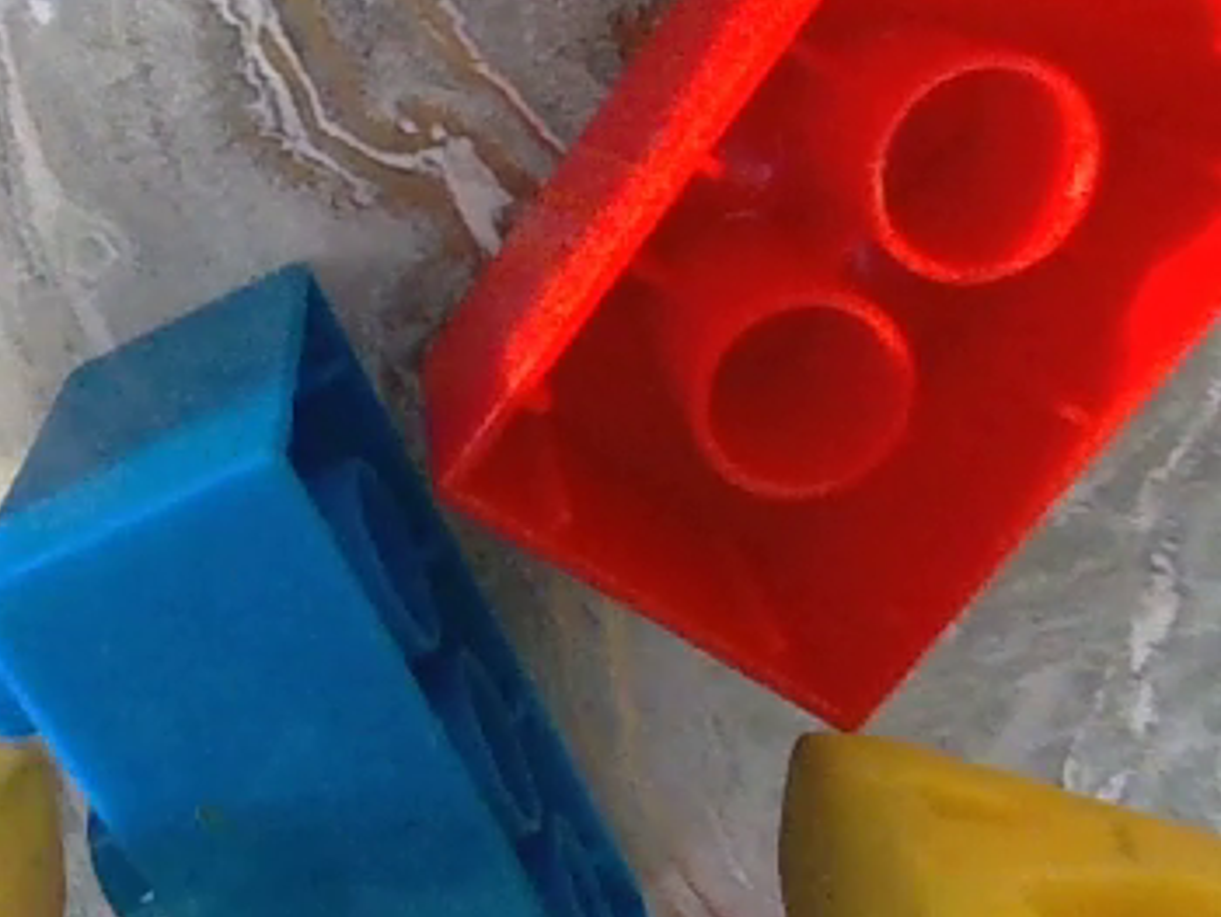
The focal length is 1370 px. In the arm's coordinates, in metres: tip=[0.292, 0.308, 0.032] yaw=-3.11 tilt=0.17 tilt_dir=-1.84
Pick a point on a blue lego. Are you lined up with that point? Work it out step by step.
Blue lego: at (305, 744)
Where the gripper would land: (424, 806)
Error right in the picture ≈ -0.007 m
Error up in the picture ≈ 0.016 m
Picture right, in the arm's axes = (cos(yaw), sin(yaw)) = (cos(-3.11), sin(-3.11)) = (-1.000, -0.032)
Picture up, in the arm's axes = (-sin(yaw), cos(yaw)) = (0.032, -1.000)
Move = error right · picture right + error up · picture up = -0.007 · (-1.000, -0.032) + 0.016 · (0.032, -1.000) = (0.008, -0.016) m
Target = tip + move = (0.292, 0.308) + (0.008, -0.016) = (0.300, 0.292) m
Length of the move = √(0.008² + (-0.016)²) = 0.018 m
Lined up (within 0.02 m)? 0.018 < 0.02, so yes
